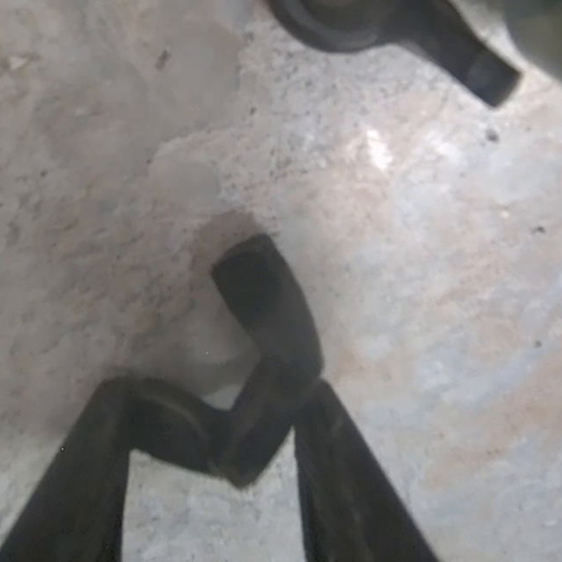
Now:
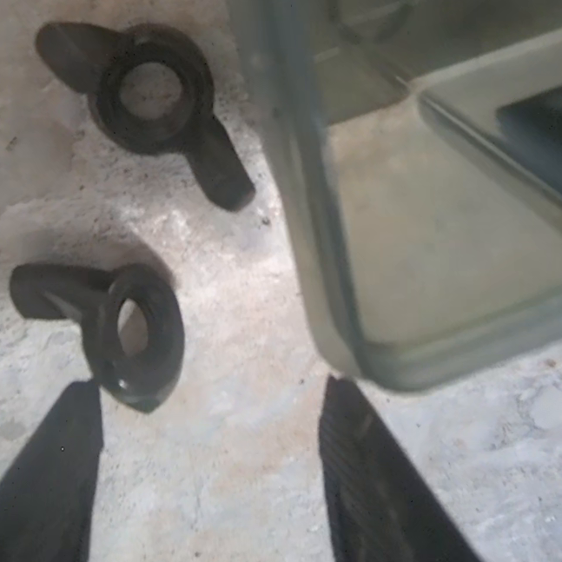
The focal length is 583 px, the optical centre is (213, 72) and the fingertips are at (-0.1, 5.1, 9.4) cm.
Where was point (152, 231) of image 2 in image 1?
[344, 160]
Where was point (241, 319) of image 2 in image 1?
[459, 268]
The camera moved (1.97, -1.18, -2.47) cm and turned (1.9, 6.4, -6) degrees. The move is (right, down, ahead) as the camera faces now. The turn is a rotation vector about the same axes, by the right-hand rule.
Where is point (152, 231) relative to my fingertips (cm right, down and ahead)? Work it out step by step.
Match in image 1: (344, 160)
Lens distortion: small
With the camera's turn undone = (344, 160) rotated by (-1.9, -6.4, 6) degrees = (267, 188)
Shift in x = 267 - 152 = 115 px
Pixels from centre = 267 - 213 = 54 px
Depth = (focal length * move right - pixels from centre * move ahead) / shift = (583 * 1.97 - 54 * (-2.47)) / 115 = (1148.51 - (-133.38)) / 115 = 1281.89 / 115 = 11.1 cm
Right of the camera ≈ -1.2 cm
Down from the camera ≈ 2.8 cm
From the fingertips = (right, down, depth) - fingertips = (-1.2, 2.8, 11.1) - (-0.1, 5.1, 9.4) = (-1.1, -2.3, 1.7) cm
Between the fingers? no
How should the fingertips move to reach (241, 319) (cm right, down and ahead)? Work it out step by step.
Match in image 1: (459, 268)
Lens distortion: small
With the camera's turn undone = (459, 268) rotated by (-1.9, -6.4, 6) degrees = (366, 303)
Shift in x = 366 - 241 = 125 px
Pixels from centre = 366 - 213 = 153 px
Depth = (focal length * move right - pixels from centre * move ahead) / shift = (583 * 1.97 - 153 * (-2.47)) / 125 = (1148.51 - (-377.91)) / 125 = 1526.42 / 125 = 12.2 cm
Right of the camera ≈ 0.6 cm
Down from the camera ≈ 4.8 cm
From the fingertips = (right, down, depth) - fingertips = (0.6, 4.8, 12.2) - (-0.1, 5.1, 9.4) = (0.7, -0.3, 2.8) cm
Between the fingers? no
